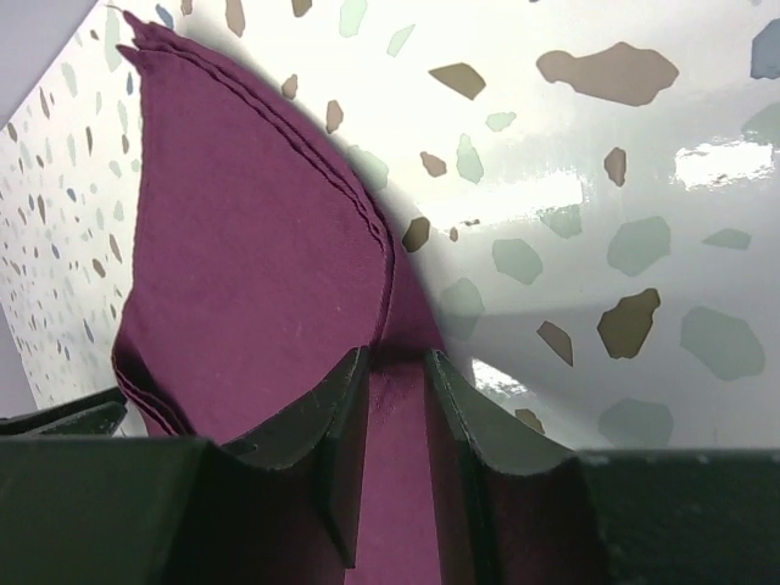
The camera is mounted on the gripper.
Work out how far left or right the fabric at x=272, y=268 is from the claw. [mm]
Just about 53 mm left.
Tell me how much farther the gripper must advance to line up with the fabric. [mm]
59 mm or so.
